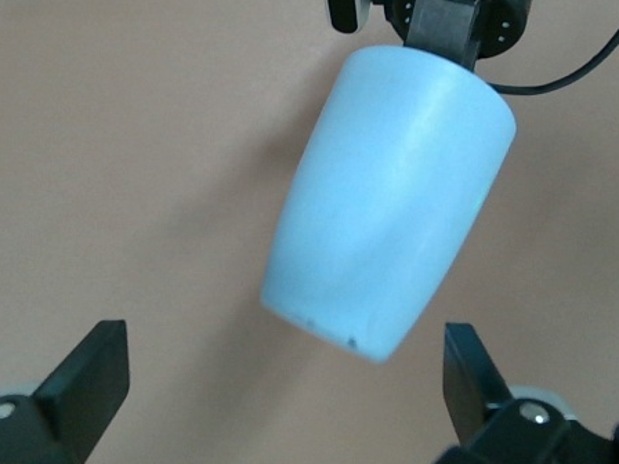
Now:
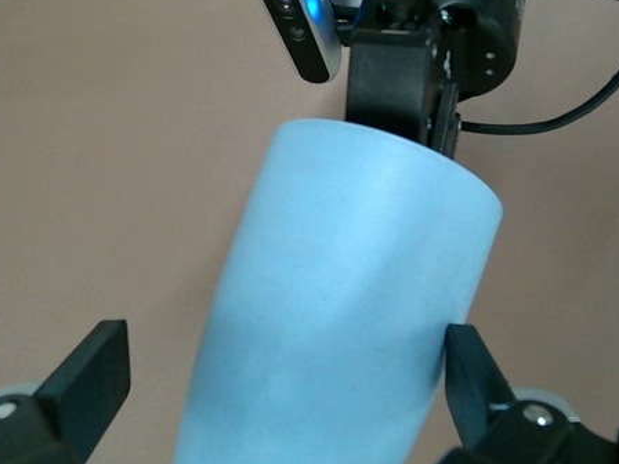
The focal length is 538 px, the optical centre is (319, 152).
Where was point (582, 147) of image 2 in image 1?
[543, 129]
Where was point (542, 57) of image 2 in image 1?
[519, 45]
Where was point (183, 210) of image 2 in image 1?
[184, 141]
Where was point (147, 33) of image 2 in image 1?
out of view
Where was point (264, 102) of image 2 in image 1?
[269, 52]
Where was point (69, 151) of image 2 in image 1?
[80, 73]
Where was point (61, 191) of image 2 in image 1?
[69, 110]
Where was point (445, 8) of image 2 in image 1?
out of view
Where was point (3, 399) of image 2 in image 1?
on the gripper
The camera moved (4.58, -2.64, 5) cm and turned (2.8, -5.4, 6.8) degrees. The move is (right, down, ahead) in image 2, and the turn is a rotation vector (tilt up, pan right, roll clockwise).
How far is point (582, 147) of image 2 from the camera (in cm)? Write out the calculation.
Match in image 1: (543, 129)
Lens distortion: small
Corrected for the turn = (543, 129) rotated by (-2.8, 5.4, -6.8) degrees = (601, 124)
Parallax in y = 124 − 147 = -23 px
Pixels from centre = 124 − 152 = -28 px
Depth = (focal length × move down − pixels from centre × move ahead) / parallax = (538 × (-2.64) − (-28) × 5) / (-23) = (-1420.32 − (-140)) / (-23) = -1280.32 / (-23) = 55.7 cm
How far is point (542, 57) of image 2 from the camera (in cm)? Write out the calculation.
Match in image 1: (519, 45)
Lens distortion: small
Corrected for the turn = (519, 45) rotated by (-2.8, 5.4, -6.8) degrees = (563, 42)
Parallax in x = 563 − 542 = 21 px
Pixels from centre = 563 − 319 = 244 px
Depth = (focal length × move right − pixels from centre × move ahead) / parallax = (538 × 4.58 − 244 × 5) / 21 = (2464.04 − 1220) / 21 = 1244.04 / 21 = 59.2 cm
